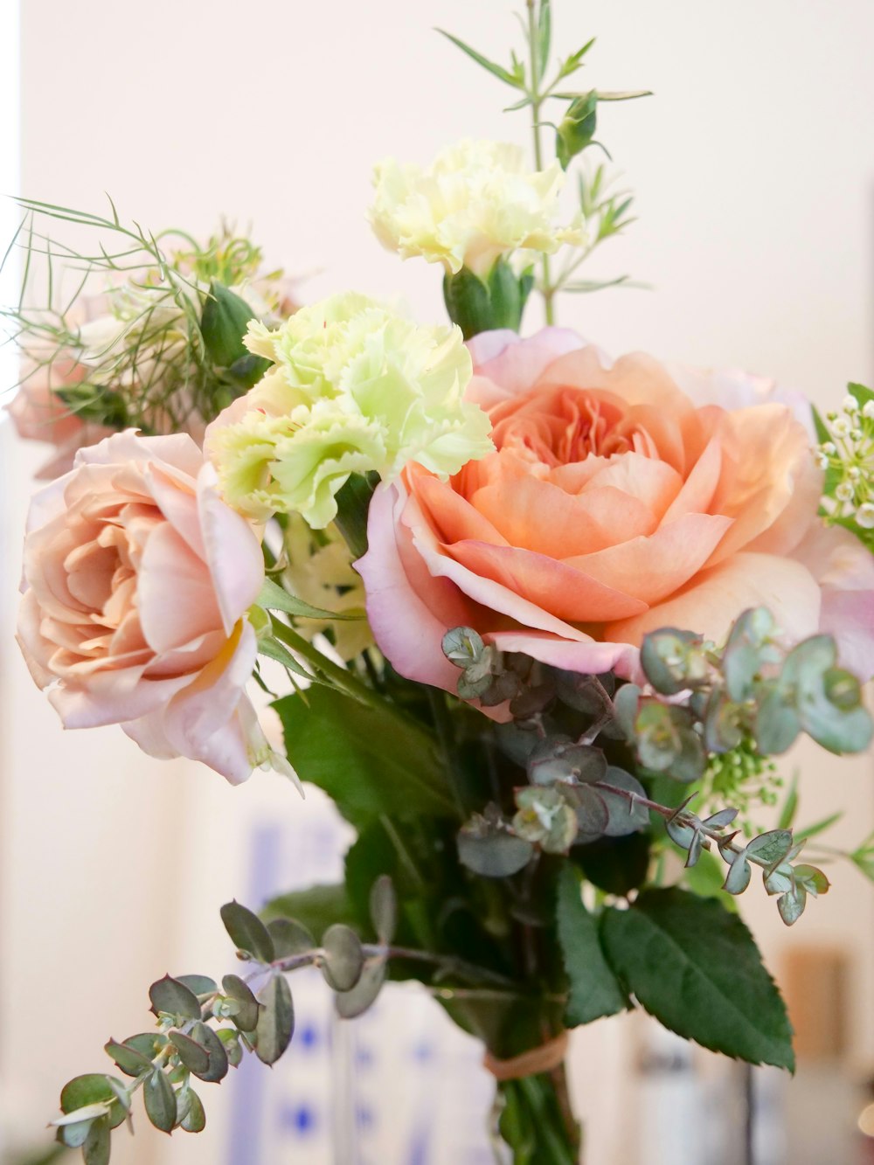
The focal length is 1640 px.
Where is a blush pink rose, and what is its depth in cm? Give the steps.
Pixel: (143, 601)
Edges: (105, 440), (185, 755)
Size in the image = √((185 − 105)² + (755 − 440)²) = 325 px
Physical size ≈ 6.2 cm
Depth = focal length × physical size ÷ size in the image = 1640 × 6.2 ÷ 325 = 31.3 cm
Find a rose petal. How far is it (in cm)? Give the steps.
Pixel: (732, 600)
Edges: (604, 628), (816, 584)
Size in the image = √((816 − 604)² + (628 − 584)²) = 217 px
Physical size ≈ 4.5 cm
Depth = focal length × physical size ÷ size in the image = 1640 × 4.5 ÷ 217 = 34.0 cm
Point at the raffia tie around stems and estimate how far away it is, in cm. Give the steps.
Pixel: (530, 1060)
Edges: (489, 1071), (566, 1049)
Size in the image = √((566 − 489)² + (1071 − 1049)²) = 80 px
Physical size ≈ 2.1 cm
Depth = focal length × physical size ÷ size in the image = 1640 × 2.1 ÷ 80 = 43.0 cm
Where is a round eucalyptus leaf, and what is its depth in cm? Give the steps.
Pixel: (274, 1021)
Edges: (269, 1063), (280, 975)
Size in the image = √((280 − 269)² + (1063 − 975)²) = 89 px
Physical size ≈ 1.9 cm
Depth = focal length × physical size ÷ size in the image = 1640 × 1.9 ÷ 89 = 35.0 cm
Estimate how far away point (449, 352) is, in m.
0.320
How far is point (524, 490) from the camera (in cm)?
33.8
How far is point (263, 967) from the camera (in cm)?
35.7
